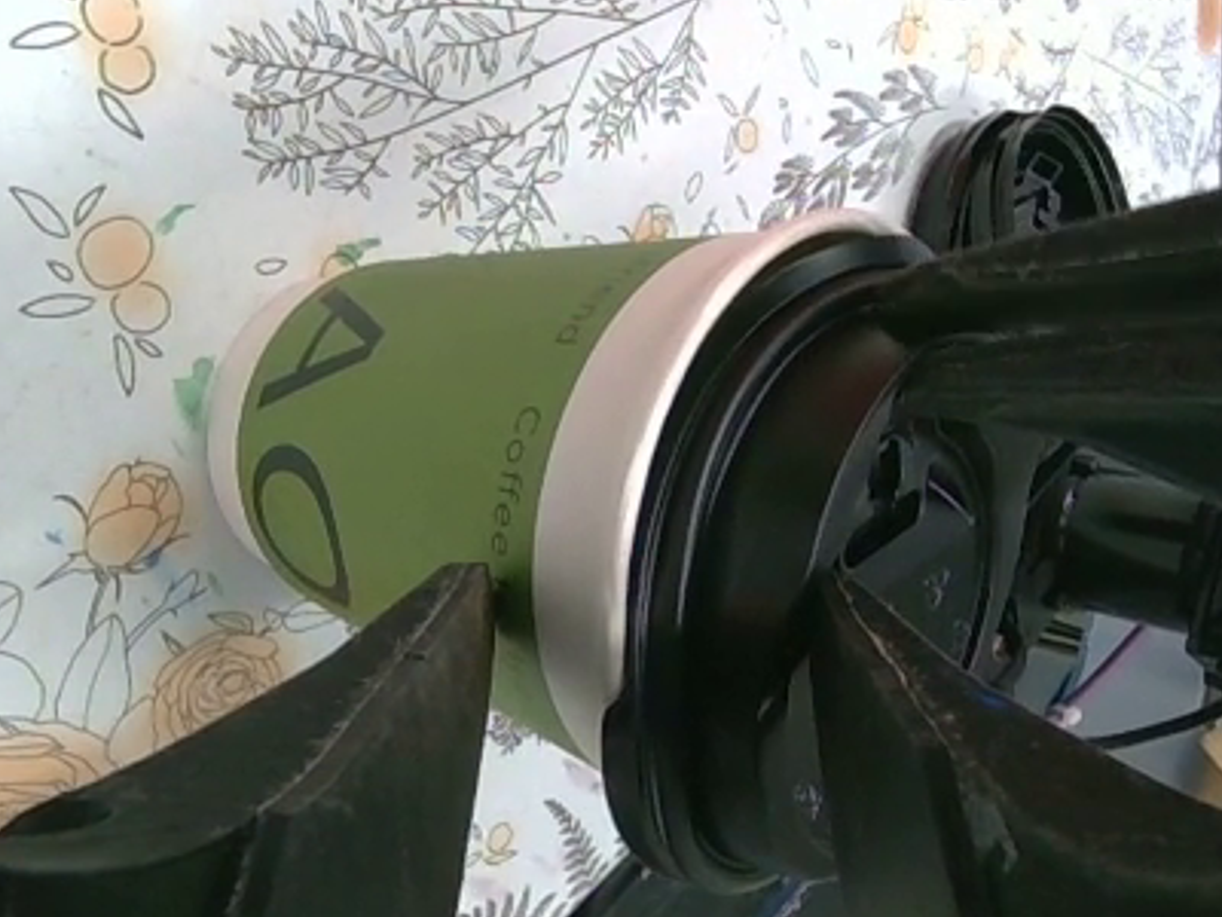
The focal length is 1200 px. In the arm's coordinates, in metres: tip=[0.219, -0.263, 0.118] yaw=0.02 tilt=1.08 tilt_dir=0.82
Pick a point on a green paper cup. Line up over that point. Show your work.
Green paper cup: pixel (417, 417)
Spot straight below the gripper: (272, 502)
Offset right in the picture ≈ -0.007 m (as if seen from straight overhead; perspective puts the point's pixel right of the landing spot)
Offset up in the picture ≈ 0.020 m
Picture right, in the arm's axes = (cos(yaw), sin(yaw)) = (cos(0.02), sin(0.02)) = (1.000, 0.020)
Picture up, in the arm's axes = (-sin(yaw), cos(yaw)) = (-0.020, 1.000)
Move = offset right * picture right + offset up * picture up = -0.007 * (1.000, 0.020) + 0.020 * (-0.020, 1.000) = (-0.007, 0.020) m
Goal = tip + move = (0.219, -0.263) + (-0.007, 0.020) = (0.212, -0.243) m
Length of the move = sqrt((-0.007)^2 + 0.020^2) = 0.021 m
Lined up before moving (within 0.02 m)? 0.021 >= 0.02, so no
